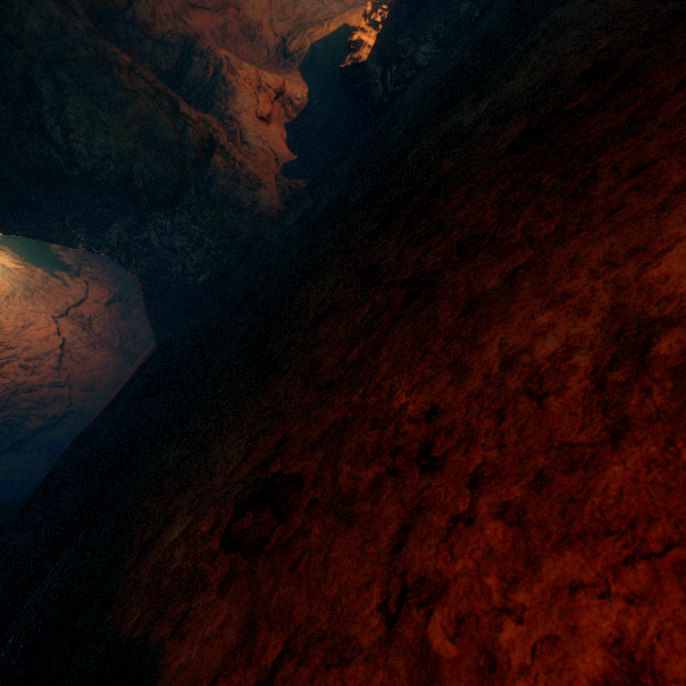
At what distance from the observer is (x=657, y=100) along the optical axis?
882 mm

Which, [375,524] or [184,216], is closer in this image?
[375,524]

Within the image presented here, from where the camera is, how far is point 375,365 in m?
1.02

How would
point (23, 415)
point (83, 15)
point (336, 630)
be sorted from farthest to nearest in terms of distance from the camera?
point (23, 415) > point (83, 15) > point (336, 630)

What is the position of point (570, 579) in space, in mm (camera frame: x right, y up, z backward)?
(261, -271, -407)

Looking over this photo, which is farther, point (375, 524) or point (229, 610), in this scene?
point (229, 610)

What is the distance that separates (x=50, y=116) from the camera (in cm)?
471

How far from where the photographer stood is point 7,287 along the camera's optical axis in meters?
10.3

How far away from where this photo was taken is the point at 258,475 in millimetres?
1100

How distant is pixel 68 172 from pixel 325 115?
4.56 metres

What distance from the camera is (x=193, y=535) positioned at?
111 cm

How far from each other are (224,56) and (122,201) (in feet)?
9.44

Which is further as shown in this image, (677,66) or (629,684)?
(677,66)

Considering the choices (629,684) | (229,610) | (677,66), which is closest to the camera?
(629,684)

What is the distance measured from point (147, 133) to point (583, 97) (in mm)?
5669

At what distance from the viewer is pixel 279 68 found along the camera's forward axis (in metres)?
7.80

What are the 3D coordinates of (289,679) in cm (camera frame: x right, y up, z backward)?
(-9, -56, -59)

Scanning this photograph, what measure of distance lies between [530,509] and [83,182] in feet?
22.6

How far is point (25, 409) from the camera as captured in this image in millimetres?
9977

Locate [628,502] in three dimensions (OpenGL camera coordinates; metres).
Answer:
(0.33, -0.18, -0.41)

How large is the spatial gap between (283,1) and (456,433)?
1038cm

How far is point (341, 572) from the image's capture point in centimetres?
65

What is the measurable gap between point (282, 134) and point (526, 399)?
7.45 meters
